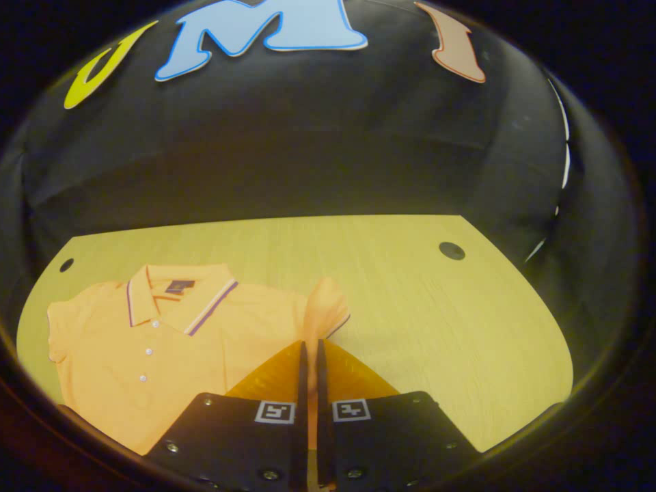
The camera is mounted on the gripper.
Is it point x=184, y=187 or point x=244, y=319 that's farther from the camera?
point x=184, y=187

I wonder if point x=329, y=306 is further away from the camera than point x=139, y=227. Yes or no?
no

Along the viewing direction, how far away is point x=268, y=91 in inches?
9.6

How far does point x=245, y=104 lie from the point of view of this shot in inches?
9.9

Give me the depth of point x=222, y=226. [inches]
15.4

